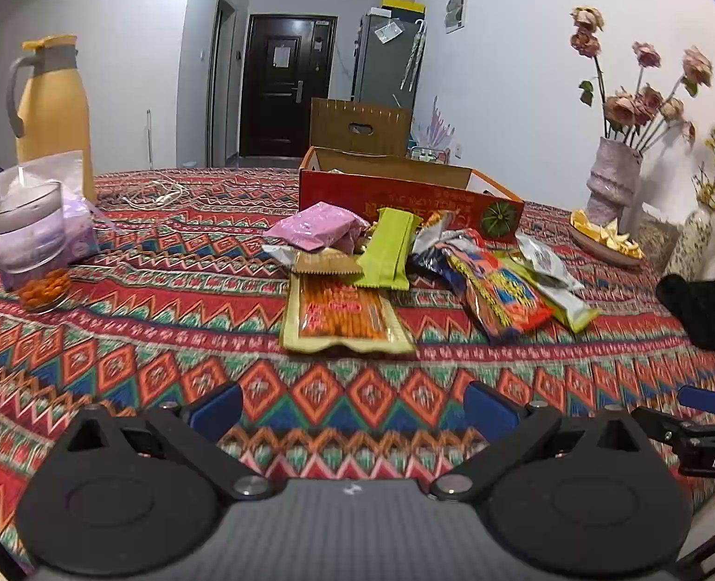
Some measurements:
(1) Give a pixel on a red-orange packet, and its distance along the optical axis in centimetres. Return JSON.
Solution: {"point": [496, 292], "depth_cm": 30}
(2) Locate a green bar with one point. Return JSON.
Solution: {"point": [389, 254]}
(3) So how far away from us is the pink packet in this picture, in centimetres? A rough figure will do. Return JSON.
Solution: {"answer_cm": 34}
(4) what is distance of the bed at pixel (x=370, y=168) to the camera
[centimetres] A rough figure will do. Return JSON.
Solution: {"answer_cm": null}
(5) Can you tell how far the spot at pixel (x=419, y=411) is from the camera, in centimetres? A rough figure will do. Return JSON.
Solution: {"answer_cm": 20}
